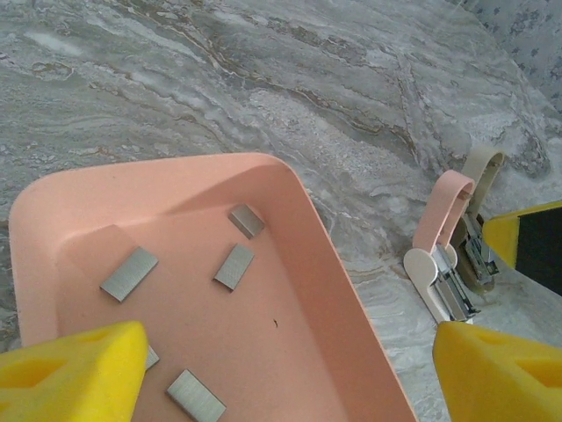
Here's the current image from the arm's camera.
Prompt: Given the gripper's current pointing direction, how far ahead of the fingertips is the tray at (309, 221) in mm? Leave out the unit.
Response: 98

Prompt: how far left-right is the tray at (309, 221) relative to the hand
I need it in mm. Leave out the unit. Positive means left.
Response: -11

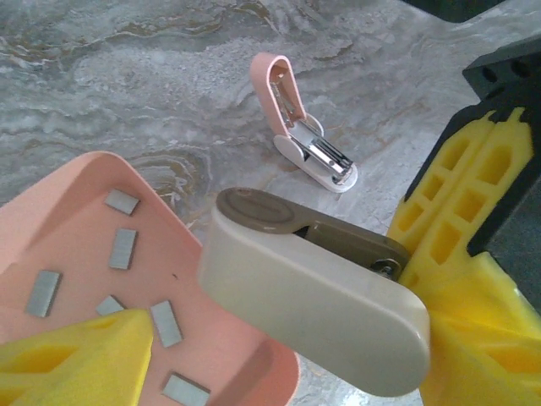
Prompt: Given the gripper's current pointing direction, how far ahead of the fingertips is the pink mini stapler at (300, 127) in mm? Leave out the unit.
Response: 168

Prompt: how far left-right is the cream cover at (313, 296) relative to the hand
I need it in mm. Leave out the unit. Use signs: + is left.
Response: -8

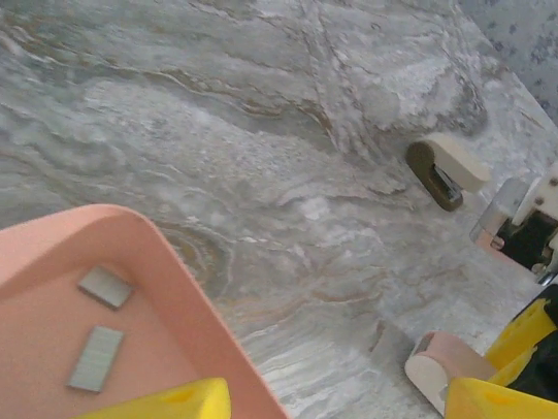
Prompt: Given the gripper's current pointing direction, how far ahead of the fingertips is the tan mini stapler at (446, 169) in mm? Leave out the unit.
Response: 254

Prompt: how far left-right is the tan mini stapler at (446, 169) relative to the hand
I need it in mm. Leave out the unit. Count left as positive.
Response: -88

